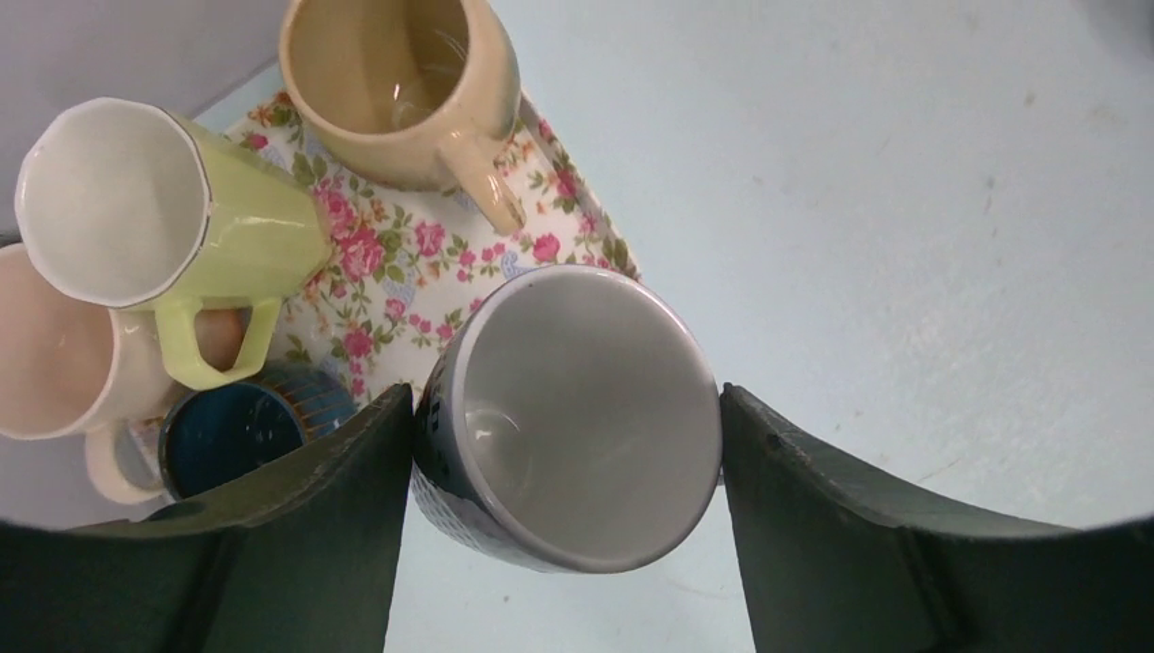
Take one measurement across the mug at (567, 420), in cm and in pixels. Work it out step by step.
True size ≈ 6.8 cm
Opposite edges: (567, 265), (567, 570)
Apparent size = 570 - 265 = 305 px
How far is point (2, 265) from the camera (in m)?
0.255
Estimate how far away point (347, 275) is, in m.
0.335
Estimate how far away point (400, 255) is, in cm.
33.2
